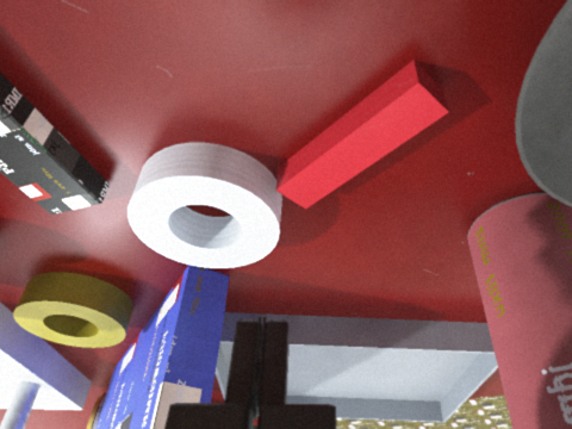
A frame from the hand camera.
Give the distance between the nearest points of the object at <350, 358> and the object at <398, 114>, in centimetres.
12.6 centimeters
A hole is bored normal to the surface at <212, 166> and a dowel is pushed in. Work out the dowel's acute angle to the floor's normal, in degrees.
90 deg
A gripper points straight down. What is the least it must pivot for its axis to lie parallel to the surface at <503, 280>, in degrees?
0 deg
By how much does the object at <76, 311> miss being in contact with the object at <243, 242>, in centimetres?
7.9 centimeters
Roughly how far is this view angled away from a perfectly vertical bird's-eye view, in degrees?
51 deg
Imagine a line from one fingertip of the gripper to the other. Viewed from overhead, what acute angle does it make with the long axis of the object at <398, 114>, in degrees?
48 deg
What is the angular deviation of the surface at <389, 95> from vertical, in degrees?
1 deg
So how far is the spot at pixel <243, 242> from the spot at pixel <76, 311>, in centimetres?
12.7 centimeters
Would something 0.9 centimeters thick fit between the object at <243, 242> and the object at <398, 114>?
No
